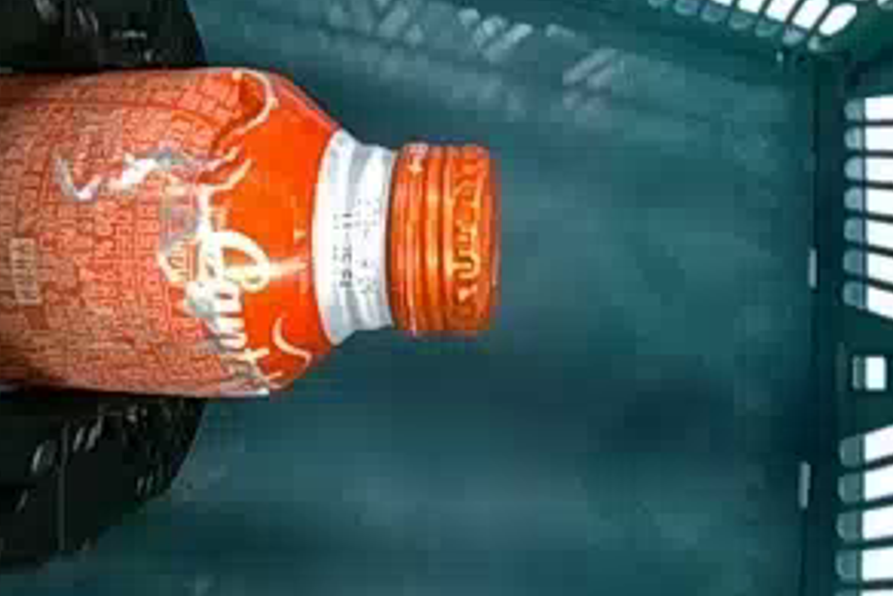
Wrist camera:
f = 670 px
> How wide does the ridged cap measure (centimeters)?
2.3 cm
> distance from camera to the ridged cap (centimeters)?
13.6 cm
> How much does the ridged cap measure along its longest side (centimeters)?
4.1 cm
